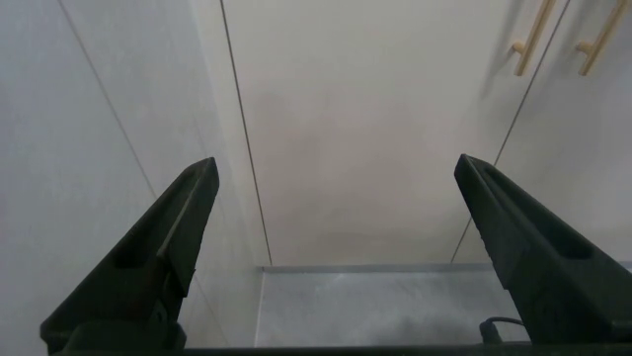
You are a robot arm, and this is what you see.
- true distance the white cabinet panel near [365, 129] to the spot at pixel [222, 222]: 239 mm
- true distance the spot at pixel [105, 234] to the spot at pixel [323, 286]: 628 mm
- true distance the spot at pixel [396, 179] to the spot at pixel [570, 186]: 319 mm
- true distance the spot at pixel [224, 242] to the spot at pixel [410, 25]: 364 mm
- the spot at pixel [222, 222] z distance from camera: 442 mm
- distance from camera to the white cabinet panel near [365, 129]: 457 mm
